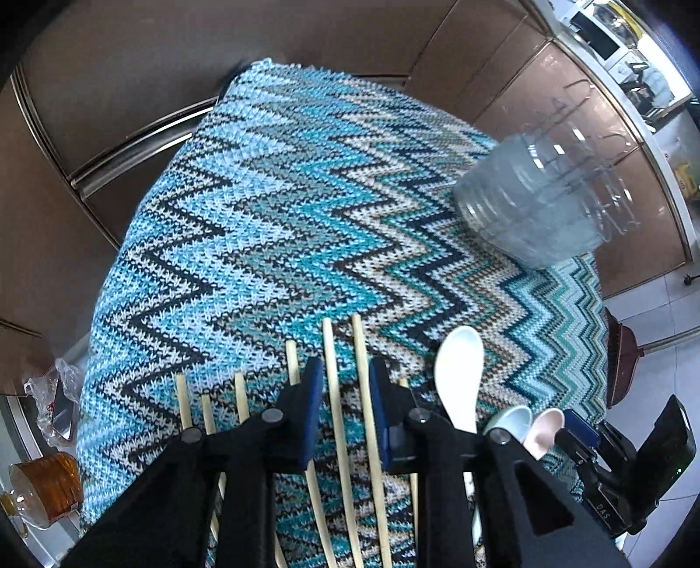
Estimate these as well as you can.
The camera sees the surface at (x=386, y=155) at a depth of eight inches.
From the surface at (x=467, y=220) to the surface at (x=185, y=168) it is nine inches.
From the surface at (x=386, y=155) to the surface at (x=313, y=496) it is ten inches.
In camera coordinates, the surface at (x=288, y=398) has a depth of four inches.
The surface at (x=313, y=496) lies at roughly five inches from the camera.
